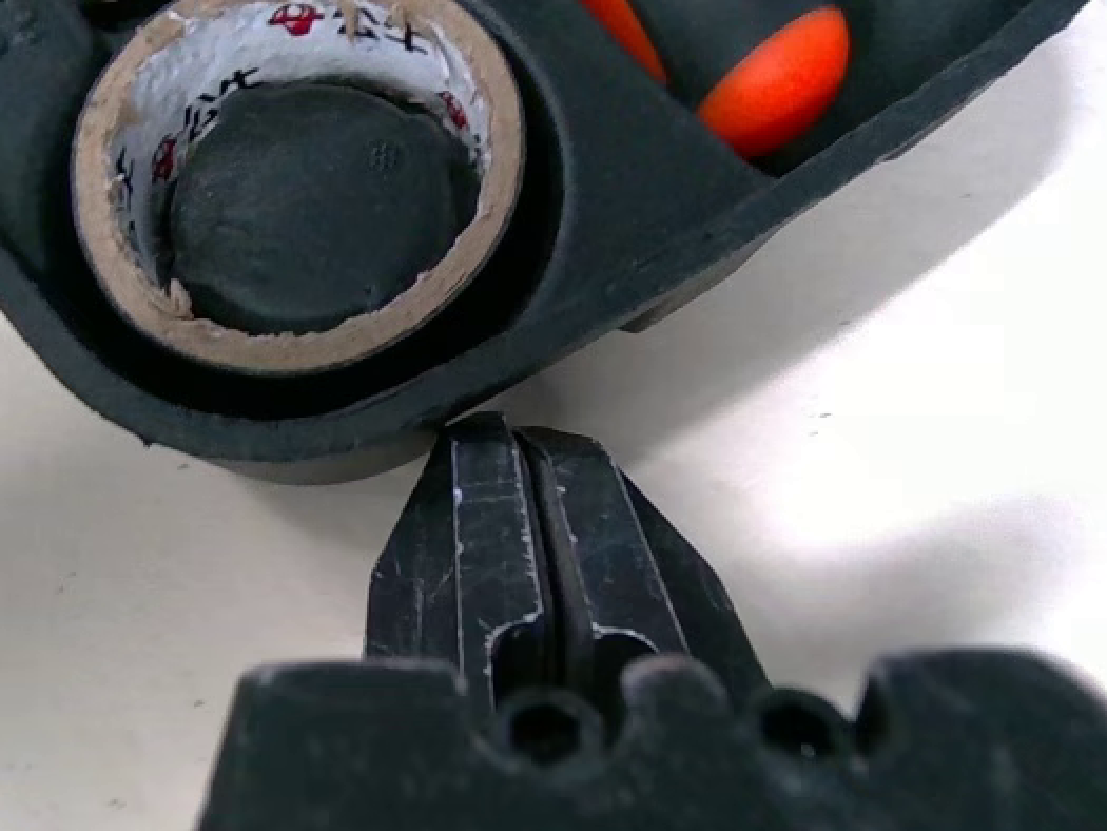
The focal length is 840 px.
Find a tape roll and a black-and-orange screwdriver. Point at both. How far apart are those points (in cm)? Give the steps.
Tape roll: pixel (376, 30), depth ≈ 11.0 cm
Black-and-orange screwdriver: pixel (724, 9), depth ≈ 11.0 cm
Difference across the image ≈ 4.6 cm
Depth difference = 11.0 - 11.0 = 0.0 cm
Total distance = √(difference across the image² + depth difference²) = √(4.6² + 0.0²) = 4.6 cm
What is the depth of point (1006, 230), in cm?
12.1
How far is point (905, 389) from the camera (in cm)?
11.5
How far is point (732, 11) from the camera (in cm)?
11.0
